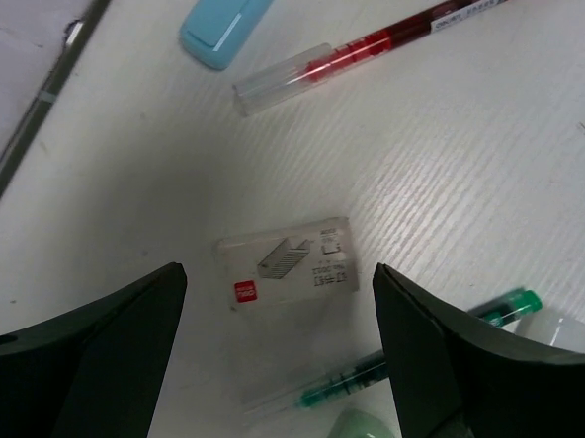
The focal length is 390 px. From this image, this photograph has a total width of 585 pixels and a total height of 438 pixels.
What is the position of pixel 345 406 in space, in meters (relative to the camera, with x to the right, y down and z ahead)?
(0.024, 0.086, 0.174)

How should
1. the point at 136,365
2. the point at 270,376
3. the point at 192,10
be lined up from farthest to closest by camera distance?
the point at 270,376 → the point at 192,10 → the point at 136,365

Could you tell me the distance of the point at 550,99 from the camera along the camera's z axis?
0.167m

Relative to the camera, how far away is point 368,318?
172mm

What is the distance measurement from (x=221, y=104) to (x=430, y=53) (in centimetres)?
9.2

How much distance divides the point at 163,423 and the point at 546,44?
240 millimetres

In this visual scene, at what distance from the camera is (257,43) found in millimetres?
168

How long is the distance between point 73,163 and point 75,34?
2.19 inches

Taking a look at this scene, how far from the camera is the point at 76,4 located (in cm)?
16.6

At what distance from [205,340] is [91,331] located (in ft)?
0.316

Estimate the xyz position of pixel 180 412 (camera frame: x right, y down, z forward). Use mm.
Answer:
(-52, 90, 176)

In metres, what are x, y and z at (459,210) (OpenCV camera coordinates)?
(0.073, -0.004, 0.169)

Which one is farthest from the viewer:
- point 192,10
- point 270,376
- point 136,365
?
point 270,376

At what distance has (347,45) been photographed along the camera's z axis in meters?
0.163

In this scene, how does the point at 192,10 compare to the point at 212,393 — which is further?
the point at 212,393

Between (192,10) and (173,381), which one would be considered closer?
(192,10)

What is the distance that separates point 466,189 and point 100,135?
6.41 inches

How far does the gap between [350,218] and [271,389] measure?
0.281 ft

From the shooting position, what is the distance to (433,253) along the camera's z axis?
17.0 cm

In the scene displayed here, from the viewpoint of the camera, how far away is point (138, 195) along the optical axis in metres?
0.172

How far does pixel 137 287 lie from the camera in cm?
11.6

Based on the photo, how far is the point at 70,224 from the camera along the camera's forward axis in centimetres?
17.3
